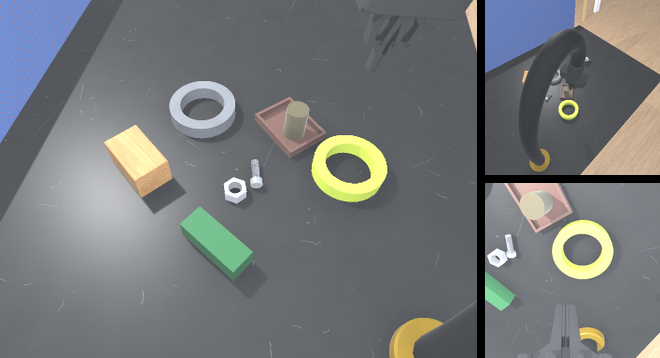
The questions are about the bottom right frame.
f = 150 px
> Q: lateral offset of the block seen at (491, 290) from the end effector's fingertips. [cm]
left: 17.1
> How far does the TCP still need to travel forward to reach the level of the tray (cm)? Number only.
18.8
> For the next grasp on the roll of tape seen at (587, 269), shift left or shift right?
right
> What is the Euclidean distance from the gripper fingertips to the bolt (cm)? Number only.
22.1
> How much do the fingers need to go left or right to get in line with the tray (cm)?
left: 1.6
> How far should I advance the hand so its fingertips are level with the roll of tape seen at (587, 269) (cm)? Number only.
16.4
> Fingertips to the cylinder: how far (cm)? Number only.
15.3
